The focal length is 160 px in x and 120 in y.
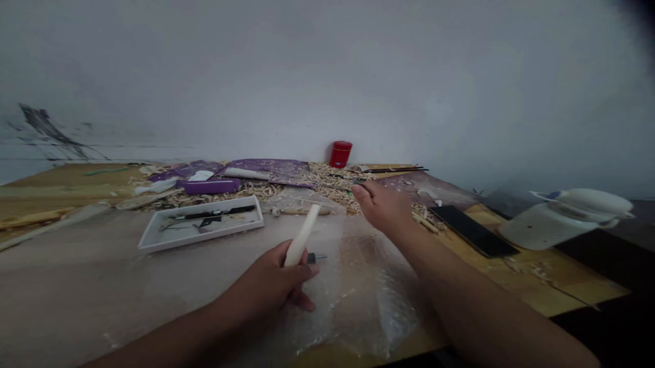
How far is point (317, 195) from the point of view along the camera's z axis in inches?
16.69

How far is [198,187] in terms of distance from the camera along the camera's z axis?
36.2cm

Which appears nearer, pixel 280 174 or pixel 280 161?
pixel 280 174

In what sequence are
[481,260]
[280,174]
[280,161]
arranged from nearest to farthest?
[481,260] < [280,174] < [280,161]

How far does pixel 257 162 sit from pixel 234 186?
21.7cm

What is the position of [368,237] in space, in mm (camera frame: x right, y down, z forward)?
(91, 144, 313)

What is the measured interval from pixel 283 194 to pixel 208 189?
17.0 cm

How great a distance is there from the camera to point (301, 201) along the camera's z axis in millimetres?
401

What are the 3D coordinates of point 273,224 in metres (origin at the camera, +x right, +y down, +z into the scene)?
(-0.101, 0.114, 0.331)

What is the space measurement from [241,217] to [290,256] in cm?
19.9

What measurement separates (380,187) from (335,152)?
0.383 m

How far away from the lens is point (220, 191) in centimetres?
37.6

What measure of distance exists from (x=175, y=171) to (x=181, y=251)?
1.164 ft

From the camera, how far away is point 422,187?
534 millimetres

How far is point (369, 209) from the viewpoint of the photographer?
0.226 metres

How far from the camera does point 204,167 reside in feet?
1.715

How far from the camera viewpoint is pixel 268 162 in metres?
0.575

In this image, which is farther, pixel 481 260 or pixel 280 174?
pixel 280 174

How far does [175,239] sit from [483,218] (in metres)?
0.705

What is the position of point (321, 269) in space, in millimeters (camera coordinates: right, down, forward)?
(-1, 181, 252)

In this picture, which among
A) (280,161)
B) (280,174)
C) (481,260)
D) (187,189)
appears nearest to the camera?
(481,260)

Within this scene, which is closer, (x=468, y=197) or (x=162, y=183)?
(x=162, y=183)

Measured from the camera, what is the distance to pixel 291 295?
16.1 centimetres
